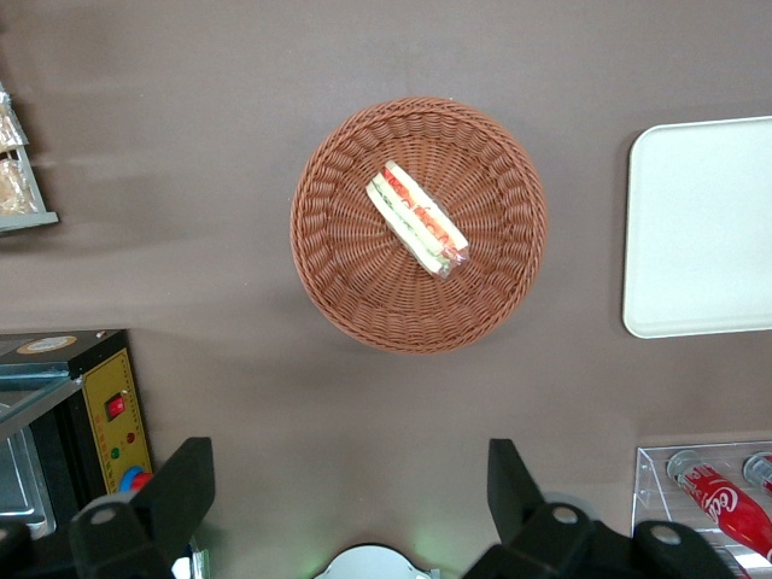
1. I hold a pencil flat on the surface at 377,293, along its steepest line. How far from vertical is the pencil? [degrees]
Roughly 88 degrees.
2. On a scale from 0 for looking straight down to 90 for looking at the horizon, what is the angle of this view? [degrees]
Roughly 14 degrees.
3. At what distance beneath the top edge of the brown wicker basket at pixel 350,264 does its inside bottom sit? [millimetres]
Roughly 47 millimeters.
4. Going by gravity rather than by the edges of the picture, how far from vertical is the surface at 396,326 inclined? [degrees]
Roughly 36 degrees.
